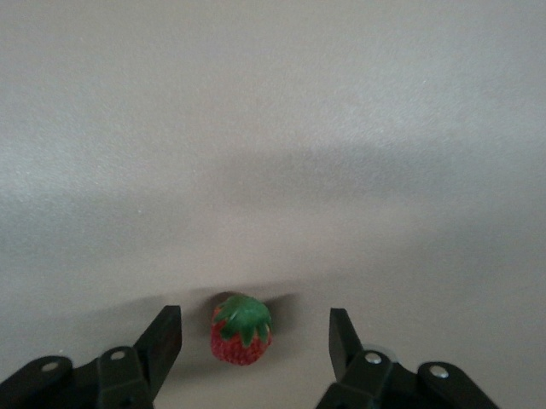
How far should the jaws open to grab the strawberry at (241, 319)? 28 mm
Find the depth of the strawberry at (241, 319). 156 mm
